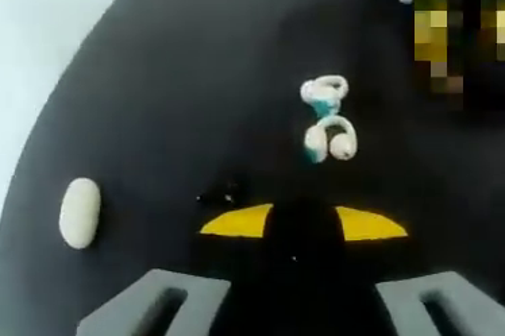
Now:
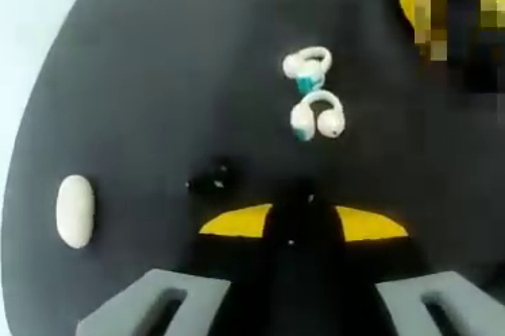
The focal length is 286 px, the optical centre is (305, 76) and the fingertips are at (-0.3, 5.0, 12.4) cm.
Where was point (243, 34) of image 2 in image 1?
[263, 59]
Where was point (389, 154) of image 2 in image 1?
[398, 178]
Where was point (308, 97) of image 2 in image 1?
[323, 122]
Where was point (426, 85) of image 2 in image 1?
[436, 115]
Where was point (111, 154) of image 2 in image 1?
[121, 162]
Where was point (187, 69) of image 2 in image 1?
[205, 88]
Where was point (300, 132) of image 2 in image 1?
[313, 154]
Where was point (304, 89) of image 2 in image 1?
[320, 113]
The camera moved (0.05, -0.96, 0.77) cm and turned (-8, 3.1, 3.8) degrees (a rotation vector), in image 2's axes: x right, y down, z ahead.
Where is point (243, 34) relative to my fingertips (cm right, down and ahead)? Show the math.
Same point in image 1: (263, 59)
Lens distortion: too large to triangulate
Estimated depth ≈ 20.3 cm
Right of the camera = (x − centre x) × depth ÷ focal length = (243 − 305) × 20.3 ÷ 286 = -4.4 cm
Down from the camera = (y − centre y) × depth ÷ focal length = (34 − 76) × 20.3 ÷ 286 = -3.0 cm
From the fingertips = (right, down, depth) − fingertips = (-4.4, -3.0, 20.3) − (-0.3, 5.0, 12.4) = (-4.1, -8.0, 7.9) cm
If I closed now, would that point be between the fingertips? no
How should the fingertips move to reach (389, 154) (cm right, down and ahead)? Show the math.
Same point in image 1: (398, 178)
Lens distortion: too large to triangulate
Estimated depth ≈ 13.5 cm
Right of the camera ≈ 4.2 cm
Down from the camera ≈ 3.9 cm
From the fingertips = (right, down, depth) − fingertips = (4.2, 3.9, 13.5) − (-0.3, 5.0, 12.4) = (4.5, -1.1, 1.1) cm
If I closed now, would that point be between the fingertips? maybe
